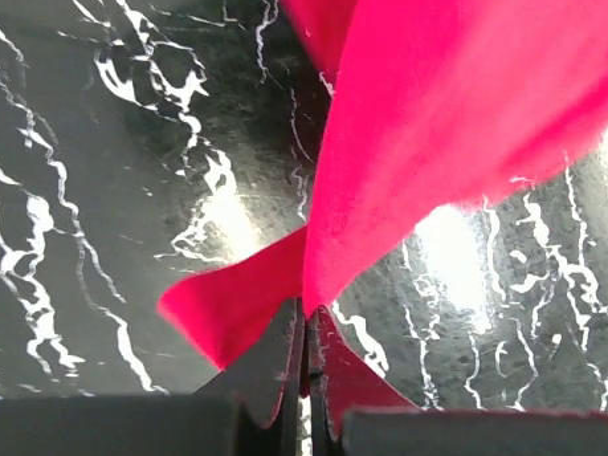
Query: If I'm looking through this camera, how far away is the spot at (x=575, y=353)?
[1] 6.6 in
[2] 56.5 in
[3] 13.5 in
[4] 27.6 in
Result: 3
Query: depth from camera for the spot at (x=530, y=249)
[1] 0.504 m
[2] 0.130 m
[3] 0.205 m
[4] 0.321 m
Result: 4
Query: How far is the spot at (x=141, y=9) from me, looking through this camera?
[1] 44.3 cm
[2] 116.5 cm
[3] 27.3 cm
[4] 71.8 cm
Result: 3
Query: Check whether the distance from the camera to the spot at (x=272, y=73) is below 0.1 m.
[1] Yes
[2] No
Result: 2
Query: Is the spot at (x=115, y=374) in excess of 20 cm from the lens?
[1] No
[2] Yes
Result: 2
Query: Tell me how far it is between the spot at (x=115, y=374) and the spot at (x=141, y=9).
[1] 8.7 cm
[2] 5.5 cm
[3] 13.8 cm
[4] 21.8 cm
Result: 4
